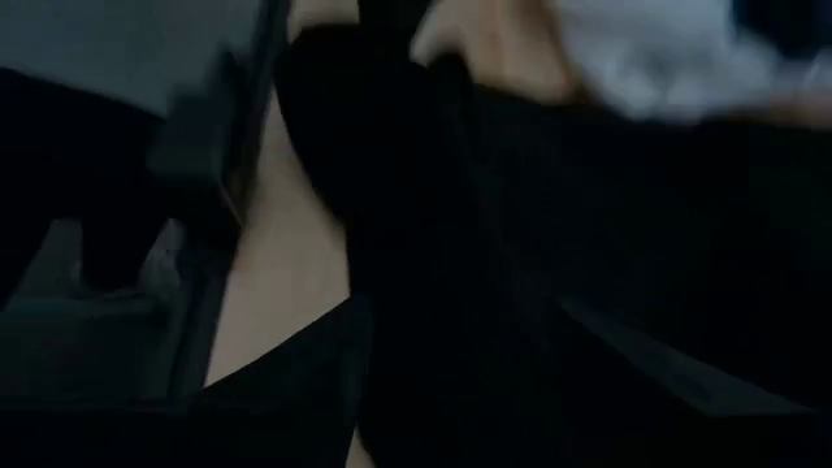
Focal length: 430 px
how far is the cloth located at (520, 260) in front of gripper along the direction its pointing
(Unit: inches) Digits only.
4
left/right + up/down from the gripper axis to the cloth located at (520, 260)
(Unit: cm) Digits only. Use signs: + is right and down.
(+4, +3)
